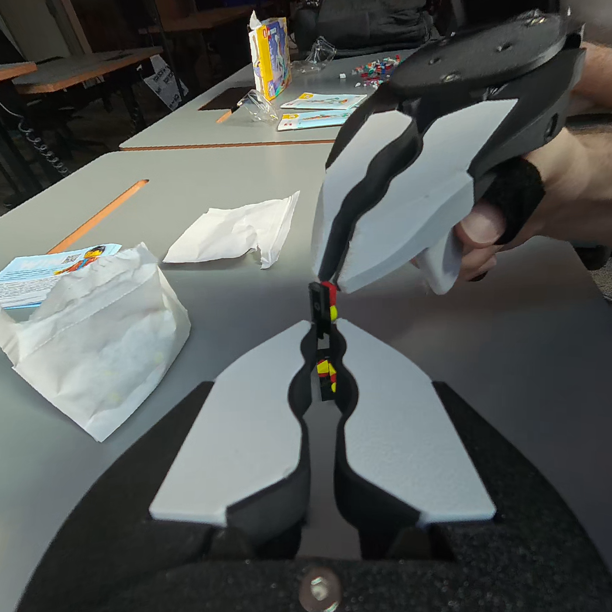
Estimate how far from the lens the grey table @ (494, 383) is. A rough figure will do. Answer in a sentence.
It's 24 centimeters away.
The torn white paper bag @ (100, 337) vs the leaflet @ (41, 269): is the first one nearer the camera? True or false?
True
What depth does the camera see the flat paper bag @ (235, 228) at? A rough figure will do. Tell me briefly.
Depth: 42 centimeters.
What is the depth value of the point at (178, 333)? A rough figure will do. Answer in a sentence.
I'd estimate 29 centimeters.
